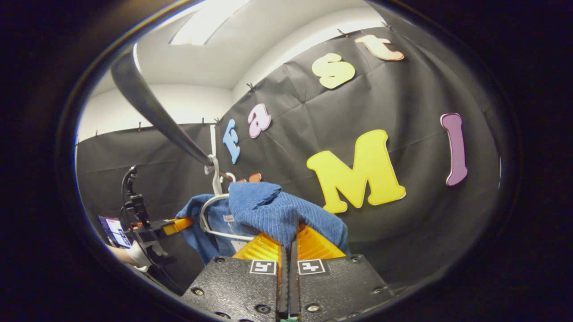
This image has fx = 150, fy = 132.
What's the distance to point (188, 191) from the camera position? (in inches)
37.2 in

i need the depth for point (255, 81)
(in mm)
1550 mm

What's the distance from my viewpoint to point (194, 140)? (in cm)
113.1 cm

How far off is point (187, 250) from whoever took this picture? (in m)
0.796 m

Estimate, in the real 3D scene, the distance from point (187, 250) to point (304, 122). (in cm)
146.8 cm

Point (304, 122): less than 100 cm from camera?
yes

